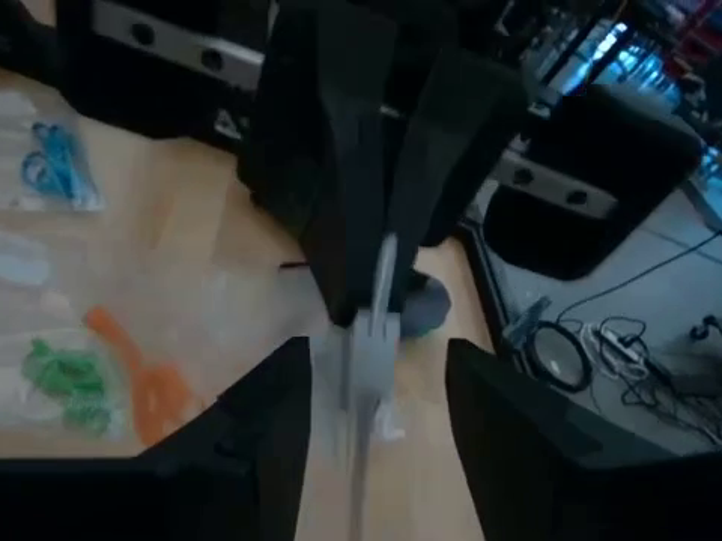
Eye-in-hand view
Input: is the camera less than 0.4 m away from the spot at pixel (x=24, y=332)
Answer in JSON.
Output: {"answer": true}
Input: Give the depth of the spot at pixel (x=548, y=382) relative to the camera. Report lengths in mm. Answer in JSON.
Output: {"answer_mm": 1710}
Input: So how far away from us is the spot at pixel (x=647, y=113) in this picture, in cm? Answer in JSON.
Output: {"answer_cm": 15.2}
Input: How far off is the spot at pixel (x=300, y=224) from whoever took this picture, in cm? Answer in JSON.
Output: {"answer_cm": 13.2}
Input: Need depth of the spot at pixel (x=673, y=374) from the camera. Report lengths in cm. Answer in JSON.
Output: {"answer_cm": 210.6}
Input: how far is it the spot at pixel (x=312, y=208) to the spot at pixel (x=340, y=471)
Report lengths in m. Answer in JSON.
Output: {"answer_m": 0.265}
